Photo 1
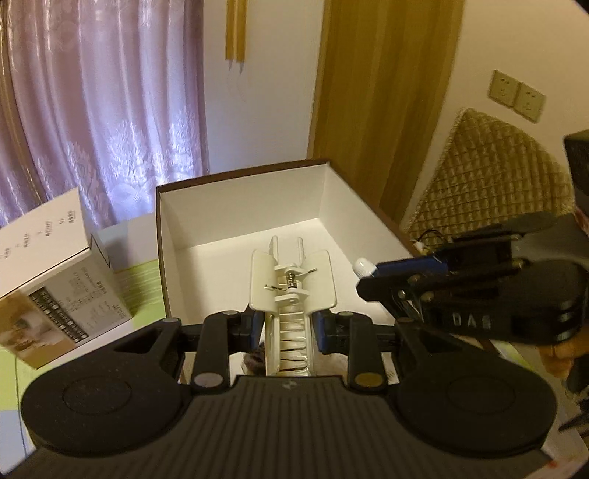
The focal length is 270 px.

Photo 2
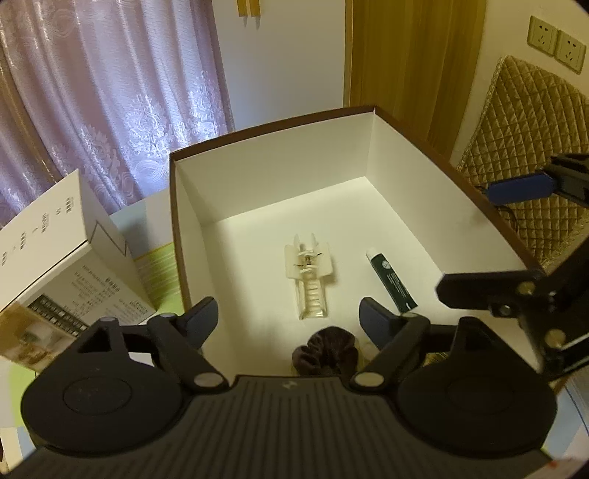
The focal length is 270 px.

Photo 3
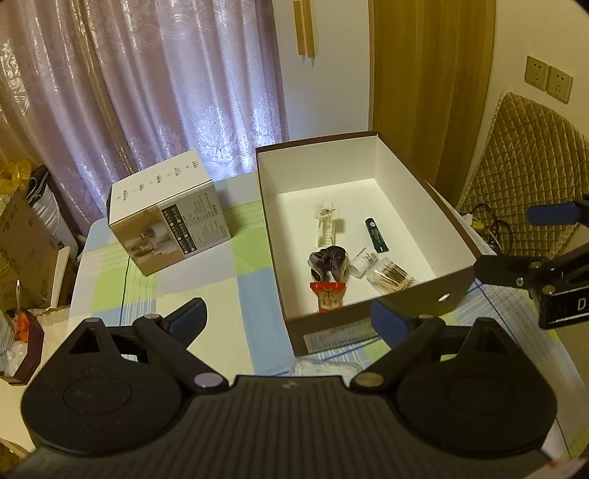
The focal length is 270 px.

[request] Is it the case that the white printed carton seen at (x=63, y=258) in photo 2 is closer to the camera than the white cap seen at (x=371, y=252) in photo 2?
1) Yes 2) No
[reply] 1) Yes
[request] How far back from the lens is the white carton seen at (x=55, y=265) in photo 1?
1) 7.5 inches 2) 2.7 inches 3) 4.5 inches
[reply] 1) 7.5 inches
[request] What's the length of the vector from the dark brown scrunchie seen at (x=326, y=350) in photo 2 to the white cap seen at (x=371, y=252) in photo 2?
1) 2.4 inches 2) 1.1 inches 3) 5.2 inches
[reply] 3) 5.2 inches
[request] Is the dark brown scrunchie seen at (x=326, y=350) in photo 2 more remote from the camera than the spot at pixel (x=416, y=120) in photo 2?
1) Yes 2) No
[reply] 2) No
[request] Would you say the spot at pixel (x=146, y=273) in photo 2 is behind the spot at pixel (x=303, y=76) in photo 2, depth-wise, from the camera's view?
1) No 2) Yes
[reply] 1) No
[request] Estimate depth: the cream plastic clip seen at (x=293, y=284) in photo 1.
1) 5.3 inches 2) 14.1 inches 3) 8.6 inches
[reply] 1) 5.3 inches
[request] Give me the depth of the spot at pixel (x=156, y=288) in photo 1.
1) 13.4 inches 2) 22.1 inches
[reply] 1) 13.4 inches
